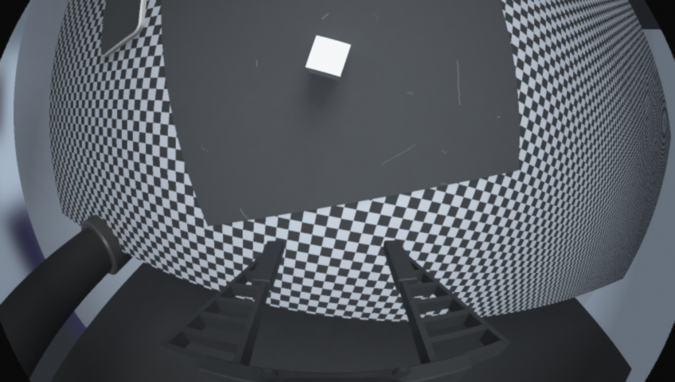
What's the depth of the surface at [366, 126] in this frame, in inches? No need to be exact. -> 6 inches
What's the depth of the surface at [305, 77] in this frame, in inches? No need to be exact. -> 6 inches
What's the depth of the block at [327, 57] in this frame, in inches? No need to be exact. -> 5 inches
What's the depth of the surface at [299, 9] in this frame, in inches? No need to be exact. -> 5 inches
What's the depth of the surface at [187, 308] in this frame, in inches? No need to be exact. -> 16 inches
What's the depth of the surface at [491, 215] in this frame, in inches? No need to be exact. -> 7 inches
